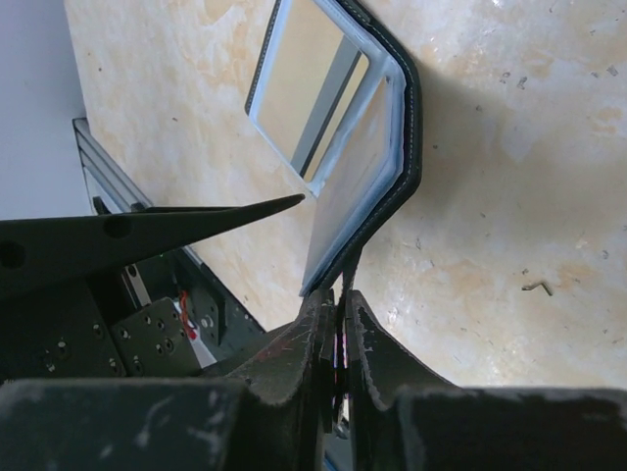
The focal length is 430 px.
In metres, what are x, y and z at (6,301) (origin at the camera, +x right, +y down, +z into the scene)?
(-0.088, 0.019, 0.128)

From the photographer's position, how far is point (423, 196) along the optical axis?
194 mm

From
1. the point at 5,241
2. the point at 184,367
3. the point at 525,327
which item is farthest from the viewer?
the point at 184,367

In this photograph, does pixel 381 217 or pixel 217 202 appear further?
pixel 217 202

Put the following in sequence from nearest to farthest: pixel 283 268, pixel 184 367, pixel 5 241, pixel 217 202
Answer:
pixel 5 241
pixel 184 367
pixel 283 268
pixel 217 202

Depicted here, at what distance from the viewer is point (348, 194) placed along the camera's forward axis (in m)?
0.170

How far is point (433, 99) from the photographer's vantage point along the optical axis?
17.3cm

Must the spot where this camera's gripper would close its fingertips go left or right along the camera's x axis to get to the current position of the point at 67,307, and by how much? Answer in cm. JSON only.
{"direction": "left", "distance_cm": 9.1}

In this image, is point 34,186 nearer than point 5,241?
No

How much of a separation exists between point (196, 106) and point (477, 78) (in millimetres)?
242

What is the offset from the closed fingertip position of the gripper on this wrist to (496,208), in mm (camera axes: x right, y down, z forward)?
(65, -33, 19)

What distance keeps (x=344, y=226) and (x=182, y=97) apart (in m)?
0.250

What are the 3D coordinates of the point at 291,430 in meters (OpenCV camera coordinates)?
(-0.003, 0.024, 0.053)

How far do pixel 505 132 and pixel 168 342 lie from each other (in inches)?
6.57

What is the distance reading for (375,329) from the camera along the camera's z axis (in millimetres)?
102

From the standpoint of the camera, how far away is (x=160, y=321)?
0.195 meters

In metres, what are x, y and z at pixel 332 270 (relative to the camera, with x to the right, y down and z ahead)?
(0.008, 0.013, 0.164)

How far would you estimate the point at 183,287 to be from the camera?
0.473m

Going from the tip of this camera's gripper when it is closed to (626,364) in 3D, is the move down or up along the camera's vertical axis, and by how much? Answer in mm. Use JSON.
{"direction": "down", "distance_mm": 26}

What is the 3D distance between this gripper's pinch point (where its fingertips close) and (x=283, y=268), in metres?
0.171

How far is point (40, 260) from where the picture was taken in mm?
127

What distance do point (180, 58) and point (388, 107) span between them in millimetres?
228

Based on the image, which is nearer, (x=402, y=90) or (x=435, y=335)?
(x=402, y=90)

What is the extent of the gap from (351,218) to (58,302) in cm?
10.1

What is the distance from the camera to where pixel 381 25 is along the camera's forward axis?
0.597 feet

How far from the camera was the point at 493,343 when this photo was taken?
0.189 m

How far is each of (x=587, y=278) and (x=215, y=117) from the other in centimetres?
26.7
